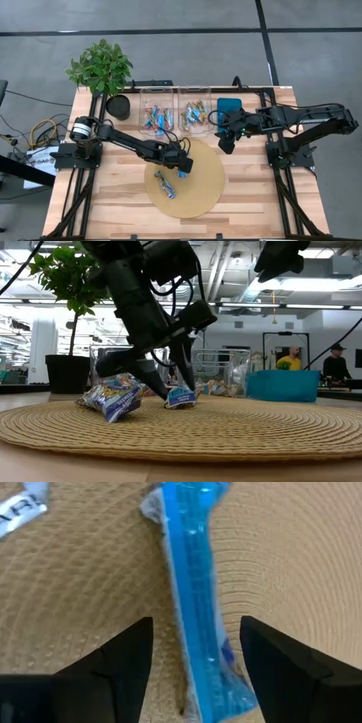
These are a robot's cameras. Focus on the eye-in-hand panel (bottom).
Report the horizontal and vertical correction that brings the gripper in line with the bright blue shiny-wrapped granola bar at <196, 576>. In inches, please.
left by 0.1, up by 1.0
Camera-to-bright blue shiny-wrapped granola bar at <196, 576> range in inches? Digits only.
3.7
